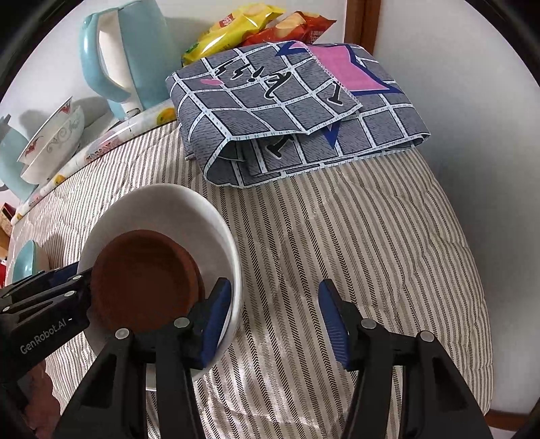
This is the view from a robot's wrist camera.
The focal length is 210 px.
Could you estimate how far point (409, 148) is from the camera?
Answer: 19.2 cm
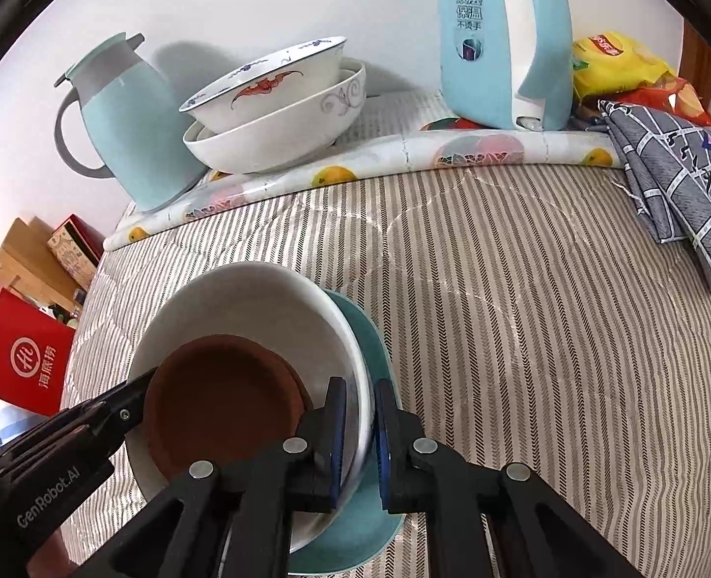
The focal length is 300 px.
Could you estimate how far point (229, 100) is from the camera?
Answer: 19.2 cm
